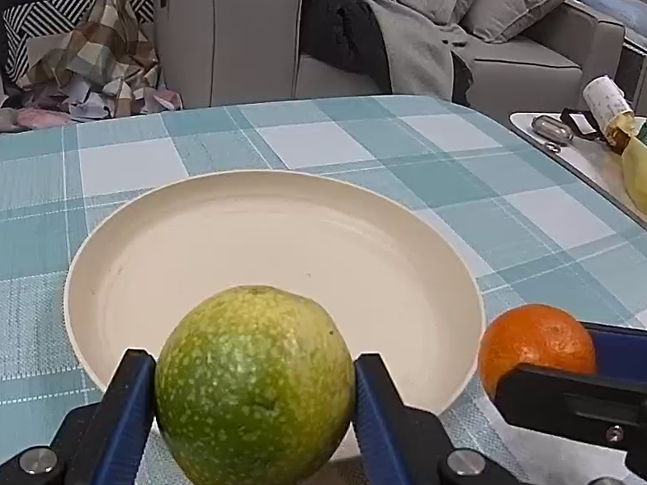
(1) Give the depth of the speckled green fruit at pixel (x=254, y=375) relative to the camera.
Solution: 3.8 inches
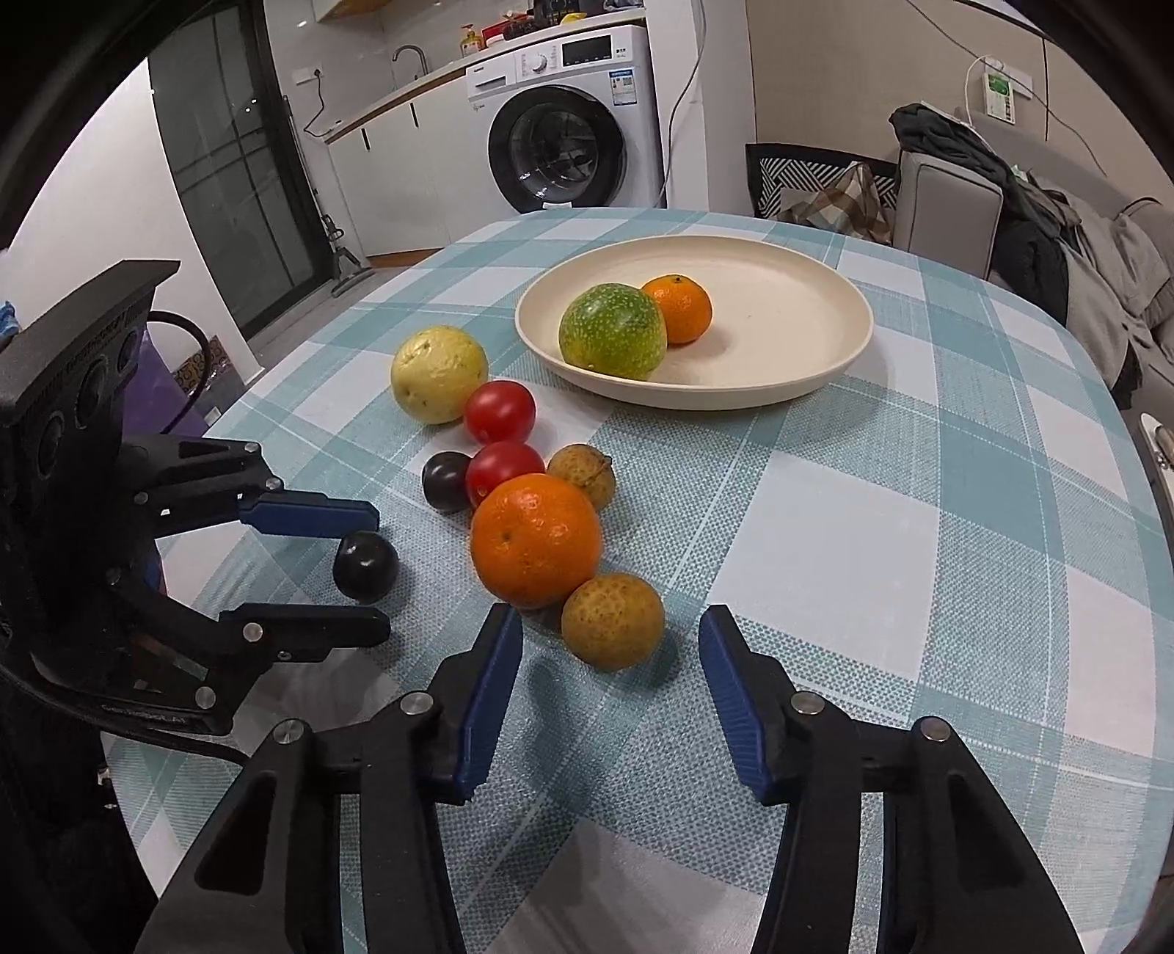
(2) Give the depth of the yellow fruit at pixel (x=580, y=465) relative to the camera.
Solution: 5.9 inches
